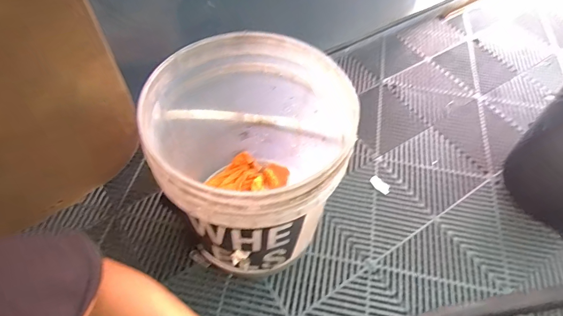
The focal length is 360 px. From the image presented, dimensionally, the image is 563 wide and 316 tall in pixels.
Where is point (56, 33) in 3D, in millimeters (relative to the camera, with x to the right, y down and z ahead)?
(-353, -195, 566)

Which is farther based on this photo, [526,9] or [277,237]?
[526,9]

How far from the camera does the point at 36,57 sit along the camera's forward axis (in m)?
0.572

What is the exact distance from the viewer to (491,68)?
1108mm

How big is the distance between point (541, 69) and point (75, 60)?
125.2 centimetres

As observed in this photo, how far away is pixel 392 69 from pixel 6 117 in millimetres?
956

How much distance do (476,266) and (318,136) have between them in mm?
439

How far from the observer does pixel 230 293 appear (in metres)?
0.717

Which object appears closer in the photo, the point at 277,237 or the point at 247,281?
the point at 277,237

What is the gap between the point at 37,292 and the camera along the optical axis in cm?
25.7

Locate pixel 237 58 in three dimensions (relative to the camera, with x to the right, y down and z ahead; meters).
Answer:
(-0.077, -0.174, 0.635)

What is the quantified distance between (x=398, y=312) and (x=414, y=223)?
20.1 centimetres

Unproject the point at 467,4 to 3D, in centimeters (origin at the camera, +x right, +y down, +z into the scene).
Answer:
(68.8, -56.9, 133.7)

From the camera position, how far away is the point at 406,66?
43.41 inches

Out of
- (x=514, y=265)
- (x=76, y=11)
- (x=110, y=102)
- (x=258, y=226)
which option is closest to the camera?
(x=258, y=226)

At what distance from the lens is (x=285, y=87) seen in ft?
2.207

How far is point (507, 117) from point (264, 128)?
692 mm

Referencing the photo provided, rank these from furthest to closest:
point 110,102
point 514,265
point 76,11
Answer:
point 514,265 > point 110,102 > point 76,11

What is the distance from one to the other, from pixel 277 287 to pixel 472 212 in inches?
18.88

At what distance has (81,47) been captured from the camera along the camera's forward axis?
23.50 inches

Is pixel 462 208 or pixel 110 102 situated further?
pixel 462 208

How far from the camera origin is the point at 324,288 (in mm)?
727

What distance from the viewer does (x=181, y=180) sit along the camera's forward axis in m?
0.438
